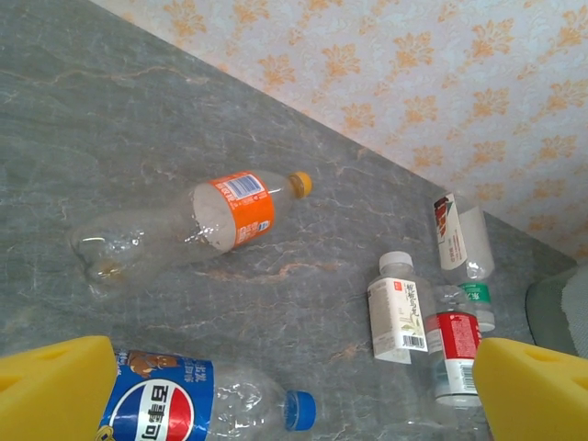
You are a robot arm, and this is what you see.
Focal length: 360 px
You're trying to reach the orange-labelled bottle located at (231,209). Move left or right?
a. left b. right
a. left
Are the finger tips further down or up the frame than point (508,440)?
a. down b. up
b. up
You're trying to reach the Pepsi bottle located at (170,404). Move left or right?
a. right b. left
b. left
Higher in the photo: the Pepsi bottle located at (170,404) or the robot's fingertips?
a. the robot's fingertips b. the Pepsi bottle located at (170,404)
a. the robot's fingertips
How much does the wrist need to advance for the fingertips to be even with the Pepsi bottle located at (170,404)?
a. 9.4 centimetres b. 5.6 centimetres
a. 9.4 centimetres
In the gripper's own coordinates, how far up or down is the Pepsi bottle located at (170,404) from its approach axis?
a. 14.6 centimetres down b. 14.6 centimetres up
a. 14.6 centimetres down
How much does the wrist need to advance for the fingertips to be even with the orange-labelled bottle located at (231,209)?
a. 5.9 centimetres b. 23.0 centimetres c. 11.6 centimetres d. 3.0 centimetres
b. 23.0 centimetres
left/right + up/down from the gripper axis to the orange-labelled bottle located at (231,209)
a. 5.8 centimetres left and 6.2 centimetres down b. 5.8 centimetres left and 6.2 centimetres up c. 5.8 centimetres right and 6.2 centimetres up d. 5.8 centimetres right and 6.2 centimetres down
a. 5.8 centimetres left and 6.2 centimetres down
